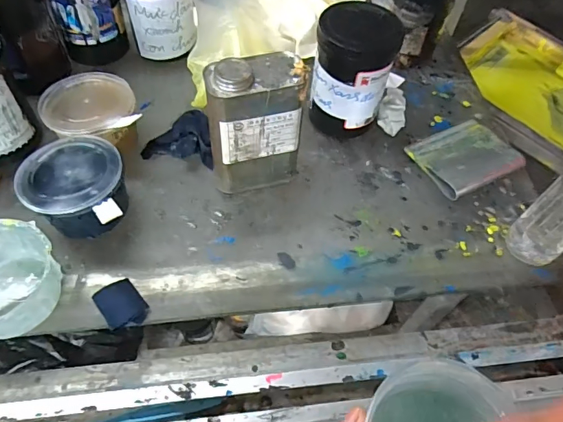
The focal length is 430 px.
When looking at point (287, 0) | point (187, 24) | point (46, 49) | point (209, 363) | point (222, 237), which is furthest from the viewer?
point (287, 0)

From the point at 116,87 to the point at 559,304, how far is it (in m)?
0.636

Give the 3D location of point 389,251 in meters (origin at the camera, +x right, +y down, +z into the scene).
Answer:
(0.133, 0.050, 0.536)

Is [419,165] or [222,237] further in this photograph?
[419,165]

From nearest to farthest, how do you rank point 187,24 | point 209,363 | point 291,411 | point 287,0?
1. point 291,411
2. point 209,363
3. point 187,24
4. point 287,0

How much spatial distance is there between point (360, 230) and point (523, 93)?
2.021 ft

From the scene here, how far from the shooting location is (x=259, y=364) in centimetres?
45.6

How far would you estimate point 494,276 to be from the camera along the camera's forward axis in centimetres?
53.7

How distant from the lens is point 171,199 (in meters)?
0.560

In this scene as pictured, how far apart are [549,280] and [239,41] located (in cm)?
51.9

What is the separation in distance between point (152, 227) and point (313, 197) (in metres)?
0.211

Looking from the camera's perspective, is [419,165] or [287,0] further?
[287,0]

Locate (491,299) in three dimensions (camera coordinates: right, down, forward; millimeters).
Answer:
(651, 276, 1346)

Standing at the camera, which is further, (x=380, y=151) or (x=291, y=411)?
(x=380, y=151)

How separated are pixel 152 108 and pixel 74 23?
0.156 meters

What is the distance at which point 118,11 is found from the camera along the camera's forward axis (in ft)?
2.175

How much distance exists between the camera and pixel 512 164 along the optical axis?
1.997 feet

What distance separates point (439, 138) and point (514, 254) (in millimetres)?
198

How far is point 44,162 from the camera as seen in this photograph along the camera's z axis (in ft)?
1.645

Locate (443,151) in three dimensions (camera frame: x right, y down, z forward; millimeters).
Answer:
(228, -83, 610)

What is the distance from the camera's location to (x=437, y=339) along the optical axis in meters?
0.484

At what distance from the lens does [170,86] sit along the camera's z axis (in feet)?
2.204

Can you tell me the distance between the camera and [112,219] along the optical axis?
45.0cm
